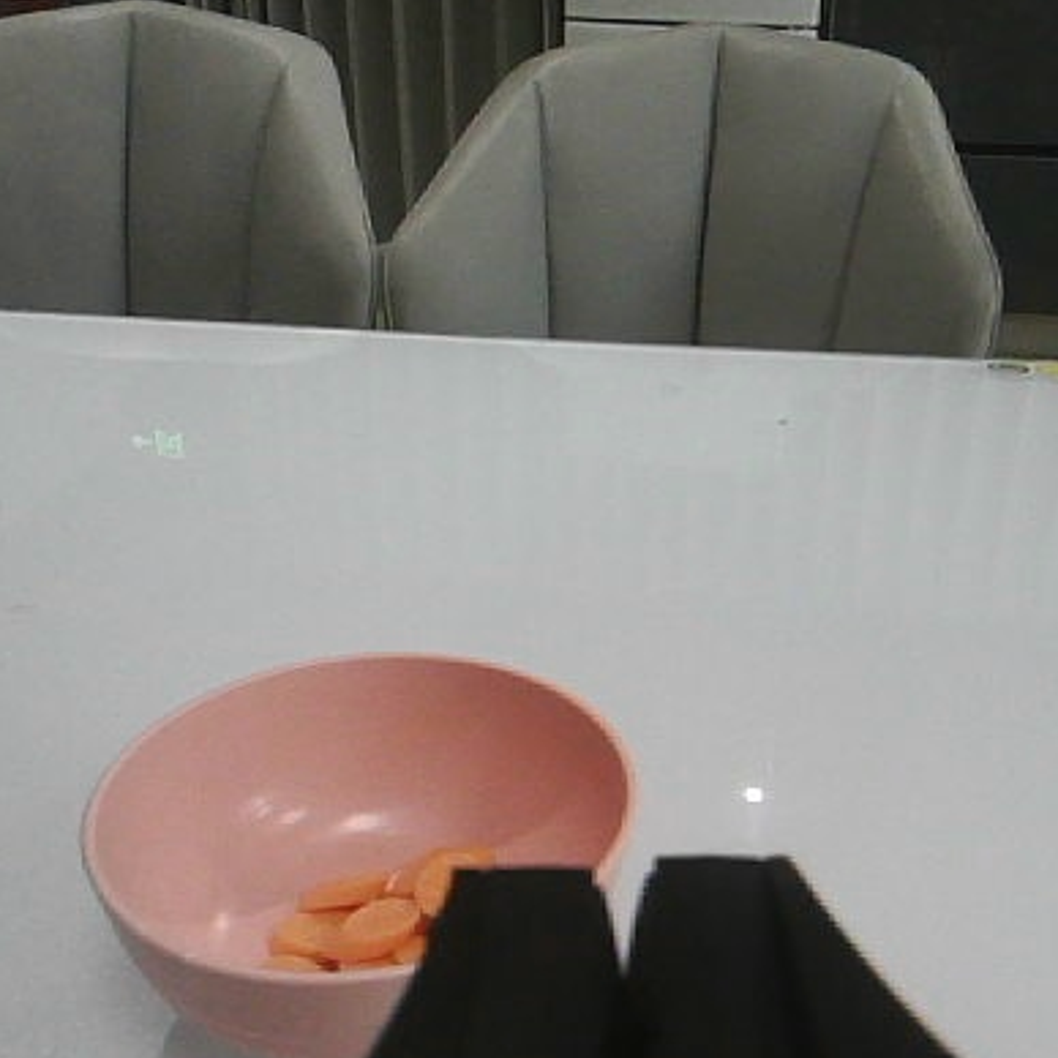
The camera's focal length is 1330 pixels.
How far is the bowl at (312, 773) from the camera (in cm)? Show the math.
Real size ~ 13.2 cm
Edge pixels: (146, 973), (546, 685)
Size in pixels = sqrt((546 - 146)**2 + (973 - 685)**2) = 493 px
Depth = focal length * real size / size in pixels = 1330 * 13.2 / 493 = 35.6 cm
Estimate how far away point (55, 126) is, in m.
1.087
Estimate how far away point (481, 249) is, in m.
1.024
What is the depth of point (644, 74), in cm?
104.8
